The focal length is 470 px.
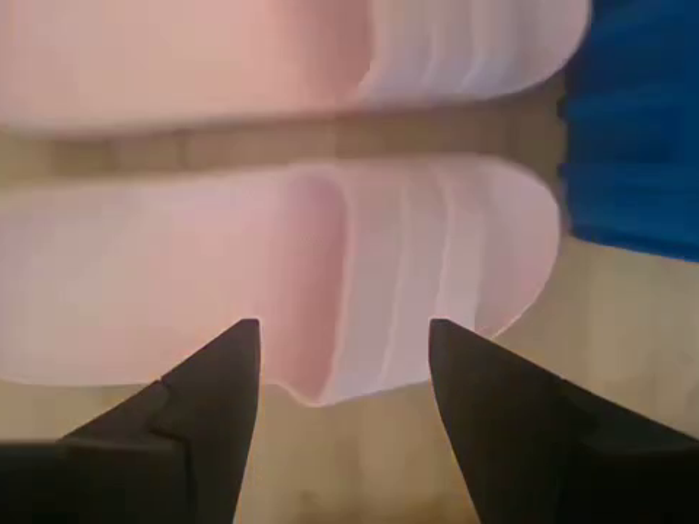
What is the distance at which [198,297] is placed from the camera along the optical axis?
0.642 ft

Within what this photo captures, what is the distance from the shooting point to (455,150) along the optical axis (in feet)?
0.71

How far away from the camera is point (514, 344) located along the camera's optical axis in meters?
0.24

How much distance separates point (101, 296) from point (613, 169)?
0.706ft

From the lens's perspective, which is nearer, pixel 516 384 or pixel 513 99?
pixel 516 384

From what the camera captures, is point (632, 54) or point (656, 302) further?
point (656, 302)

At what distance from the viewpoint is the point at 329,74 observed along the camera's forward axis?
17.7 cm

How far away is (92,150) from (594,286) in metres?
0.24

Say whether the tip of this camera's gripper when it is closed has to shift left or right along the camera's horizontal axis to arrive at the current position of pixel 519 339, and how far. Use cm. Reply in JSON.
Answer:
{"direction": "right", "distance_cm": 8.1}

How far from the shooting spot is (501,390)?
0.08 m

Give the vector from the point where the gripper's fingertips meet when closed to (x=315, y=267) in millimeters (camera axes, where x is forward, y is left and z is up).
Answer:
(86, 16, 16)

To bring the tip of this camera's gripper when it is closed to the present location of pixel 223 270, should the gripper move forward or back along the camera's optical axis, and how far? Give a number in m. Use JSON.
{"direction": "forward", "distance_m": 0.086}

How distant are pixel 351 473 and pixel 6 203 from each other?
0.19m

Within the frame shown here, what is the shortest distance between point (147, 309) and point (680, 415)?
28.5cm

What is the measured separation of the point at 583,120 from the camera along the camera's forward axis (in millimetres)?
215

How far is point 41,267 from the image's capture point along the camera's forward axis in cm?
17.7

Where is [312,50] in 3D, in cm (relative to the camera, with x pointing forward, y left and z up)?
(17.4, 1.4, 7.9)

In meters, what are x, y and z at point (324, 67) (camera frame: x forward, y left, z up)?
(0.177, 0.010, 0.073)

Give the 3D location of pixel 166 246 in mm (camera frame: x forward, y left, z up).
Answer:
(188, 75, 6)

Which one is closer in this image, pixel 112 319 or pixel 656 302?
pixel 112 319

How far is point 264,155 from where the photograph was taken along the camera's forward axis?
0.19 meters

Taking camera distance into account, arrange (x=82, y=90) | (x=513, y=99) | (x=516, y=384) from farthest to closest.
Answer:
(x=513, y=99)
(x=82, y=90)
(x=516, y=384)

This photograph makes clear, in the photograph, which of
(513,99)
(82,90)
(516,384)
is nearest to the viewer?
(516,384)

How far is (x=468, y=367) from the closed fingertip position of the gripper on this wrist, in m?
0.03

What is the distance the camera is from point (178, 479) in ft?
0.16

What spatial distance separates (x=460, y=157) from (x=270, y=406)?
14.2 cm
